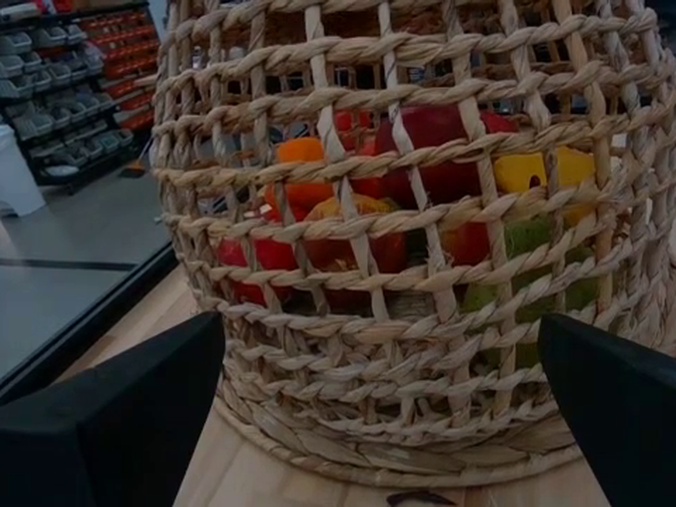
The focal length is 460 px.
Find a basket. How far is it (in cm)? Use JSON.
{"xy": [385, 387], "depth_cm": 20.5}
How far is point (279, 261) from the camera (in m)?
0.206
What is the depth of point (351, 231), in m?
0.178
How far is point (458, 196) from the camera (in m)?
0.184
